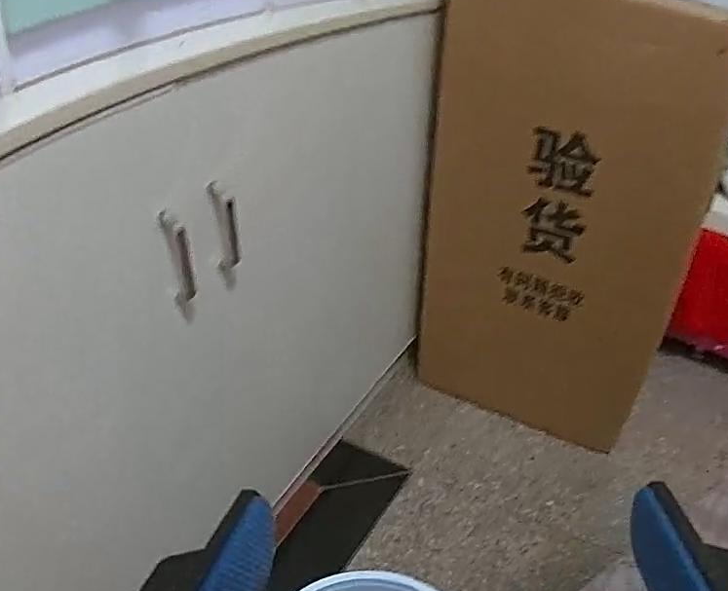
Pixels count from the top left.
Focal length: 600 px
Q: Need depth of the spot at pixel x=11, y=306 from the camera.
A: approximately 41.9 centimetres
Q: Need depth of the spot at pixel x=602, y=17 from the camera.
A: approximately 70.2 centimetres
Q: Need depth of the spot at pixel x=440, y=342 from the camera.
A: approximately 116.8 centimetres
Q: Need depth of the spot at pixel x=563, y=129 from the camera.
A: approximately 82.1 centimetres
